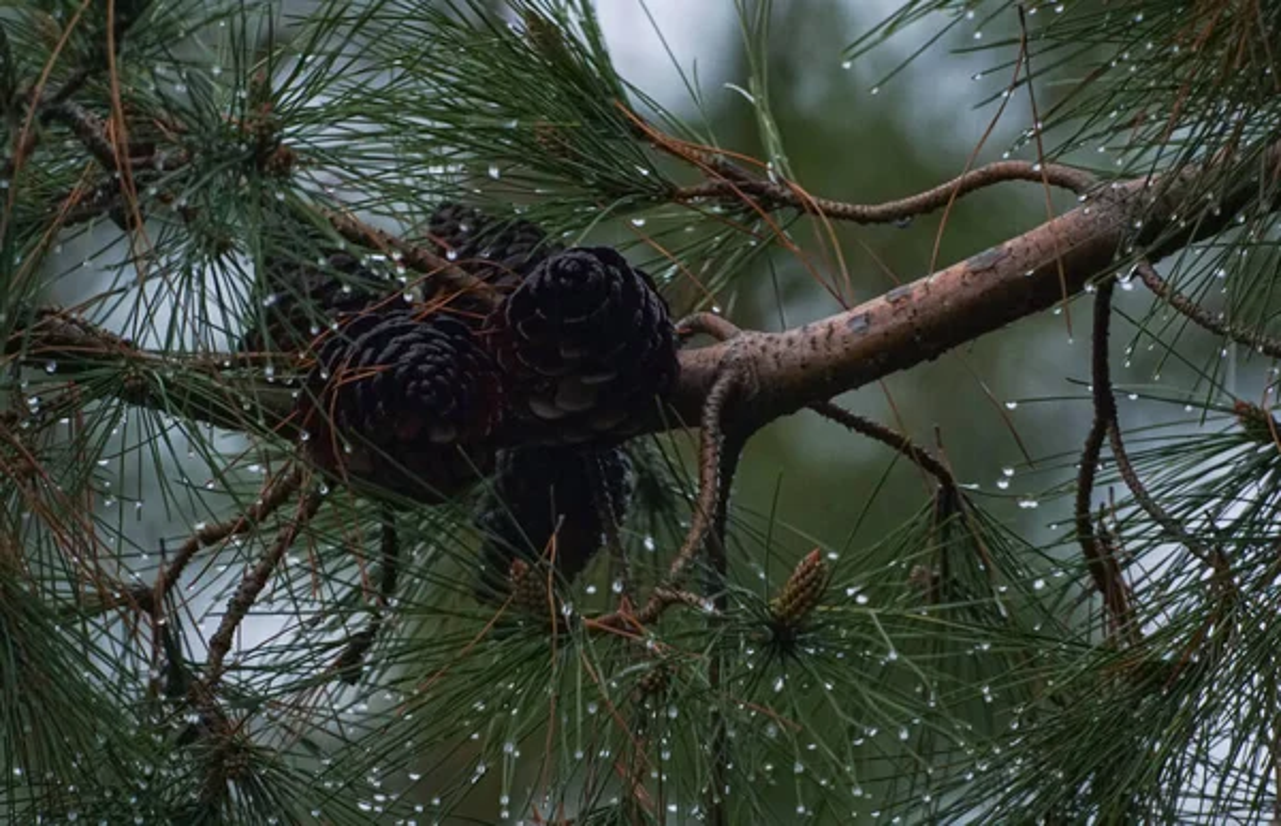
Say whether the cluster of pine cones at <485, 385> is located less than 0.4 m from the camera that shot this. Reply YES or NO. NO
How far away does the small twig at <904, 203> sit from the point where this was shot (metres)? 0.839
